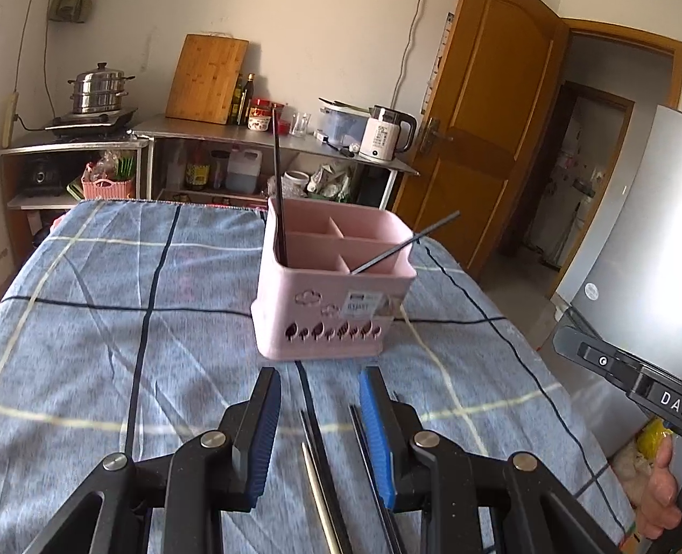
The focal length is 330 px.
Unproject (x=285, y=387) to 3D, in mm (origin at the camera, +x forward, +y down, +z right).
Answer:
(302, 106, -53)

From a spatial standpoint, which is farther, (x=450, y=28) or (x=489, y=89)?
(x=489, y=89)

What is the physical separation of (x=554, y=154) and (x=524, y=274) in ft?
4.210

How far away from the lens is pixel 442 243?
1.823 metres

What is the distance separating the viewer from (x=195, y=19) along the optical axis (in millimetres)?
1104

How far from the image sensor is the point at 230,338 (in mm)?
332

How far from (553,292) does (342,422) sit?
3.057 metres

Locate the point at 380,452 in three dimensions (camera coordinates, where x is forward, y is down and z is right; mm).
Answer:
(76, 45, 11)

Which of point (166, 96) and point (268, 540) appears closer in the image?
point (268, 540)

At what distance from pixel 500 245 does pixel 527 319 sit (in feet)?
3.479

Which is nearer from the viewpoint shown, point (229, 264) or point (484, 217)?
point (229, 264)

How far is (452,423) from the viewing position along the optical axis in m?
0.314

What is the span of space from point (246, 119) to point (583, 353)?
1610 millimetres

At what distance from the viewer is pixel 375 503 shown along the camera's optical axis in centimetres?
22.3

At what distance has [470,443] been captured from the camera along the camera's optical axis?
0.969 feet

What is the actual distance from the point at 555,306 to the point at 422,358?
2.854m

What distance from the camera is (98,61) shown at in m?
1.022

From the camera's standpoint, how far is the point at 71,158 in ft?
3.227

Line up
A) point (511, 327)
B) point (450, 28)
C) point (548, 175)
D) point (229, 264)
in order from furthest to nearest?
1. point (548, 175)
2. point (450, 28)
3. point (511, 327)
4. point (229, 264)

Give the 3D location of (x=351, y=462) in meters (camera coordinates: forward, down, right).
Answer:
(0.252, 0.158, 0.010)

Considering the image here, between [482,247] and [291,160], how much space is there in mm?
1241

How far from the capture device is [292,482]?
0.729ft

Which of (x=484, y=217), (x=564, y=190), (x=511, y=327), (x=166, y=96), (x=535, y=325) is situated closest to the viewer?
(x=511, y=327)
